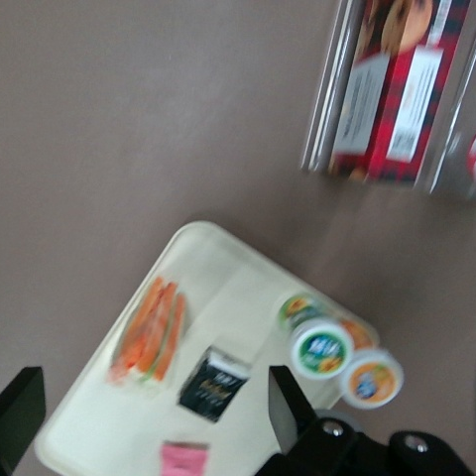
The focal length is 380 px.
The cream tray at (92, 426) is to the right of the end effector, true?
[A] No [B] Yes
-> [A] No
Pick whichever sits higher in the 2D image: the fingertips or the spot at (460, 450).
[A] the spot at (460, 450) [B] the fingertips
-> [B] the fingertips
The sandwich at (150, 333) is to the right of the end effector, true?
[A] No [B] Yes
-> [A] No
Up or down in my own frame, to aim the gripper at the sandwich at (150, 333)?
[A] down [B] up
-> [A] down
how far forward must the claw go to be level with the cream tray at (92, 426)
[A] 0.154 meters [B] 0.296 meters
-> [B] 0.296 meters
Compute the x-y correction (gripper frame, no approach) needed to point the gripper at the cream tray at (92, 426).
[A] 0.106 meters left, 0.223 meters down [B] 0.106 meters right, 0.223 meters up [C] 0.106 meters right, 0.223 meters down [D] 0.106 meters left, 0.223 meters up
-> [A] 0.106 meters left, 0.223 meters down
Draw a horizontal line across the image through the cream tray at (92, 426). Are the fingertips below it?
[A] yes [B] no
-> [B] no
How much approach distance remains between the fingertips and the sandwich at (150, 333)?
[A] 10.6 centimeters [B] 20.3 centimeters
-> [B] 20.3 centimeters
